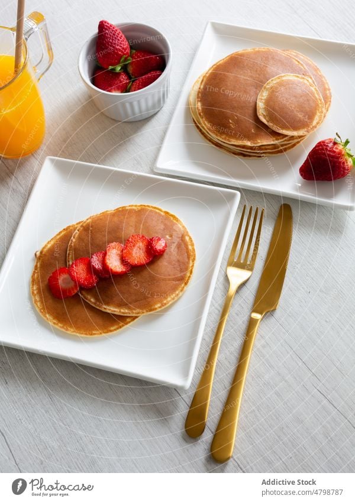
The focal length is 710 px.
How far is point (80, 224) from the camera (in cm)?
63.4
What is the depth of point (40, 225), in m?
0.642
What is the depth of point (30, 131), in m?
0.664
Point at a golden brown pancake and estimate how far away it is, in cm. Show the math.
Pixel: (144, 278)
Edges: (77, 228), (186, 285)
Span in the image = √((186 - 77)² + (285 - 228)²) = 123 px
Actual span ≈ 10.6 cm
Depth = focal length · actual span / span in the image = 710 · 10.6 / 123 = 61.2 cm
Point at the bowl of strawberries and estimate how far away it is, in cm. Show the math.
Pixel: (126, 69)
Edges: (115, 24), (138, 119)
Span in the image = √((138 - 115)² + (119 - 24)²) = 98 px
Actual span ≈ 9.0 cm
Depth = focal length · actual span / span in the image = 710 · 9.0 / 98 = 65.2 cm
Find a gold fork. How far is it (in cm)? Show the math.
Pixel: (235, 279)
Edges: (190, 436), (256, 209)
Span in the image = √((256 - 190)² + (436 - 209)²) = 236 px
Actual span ≈ 19.9 cm
Depth = focal length · actual span / span in the image = 710 · 19.9 / 236 = 59.9 cm
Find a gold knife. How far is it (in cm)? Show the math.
Pixel: (257, 314)
Edges: (218, 461), (290, 207)
Span in the image = √((290 - 218)² + (461 - 207)²) = 264 px
Actual span ≈ 22.8 cm
Depth = focal length · actual span / span in the image = 710 · 22.8 / 264 = 61.3 cm
